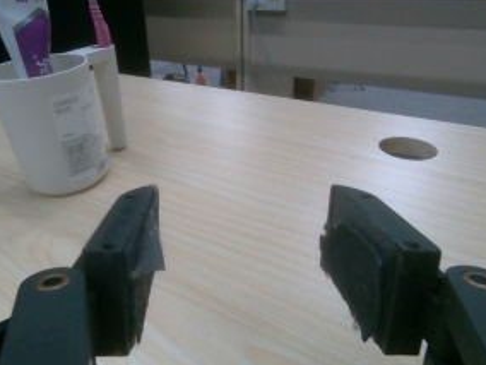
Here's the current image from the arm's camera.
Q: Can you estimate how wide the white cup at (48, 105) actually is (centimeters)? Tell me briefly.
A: Edge to edge, the white cup at (48, 105) spans 7.3 centimeters.
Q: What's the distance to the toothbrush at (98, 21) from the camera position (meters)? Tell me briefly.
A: The range from the camera to the toothbrush at (98, 21) is 0.319 meters.
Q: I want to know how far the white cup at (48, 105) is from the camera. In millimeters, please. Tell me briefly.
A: Seen from the camera, the white cup at (48, 105) lies at a depth of 262 millimeters.
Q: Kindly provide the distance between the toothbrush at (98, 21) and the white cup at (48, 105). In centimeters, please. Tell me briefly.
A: The toothbrush at (98, 21) and the white cup at (48, 105) are 10.4 centimeters apart.
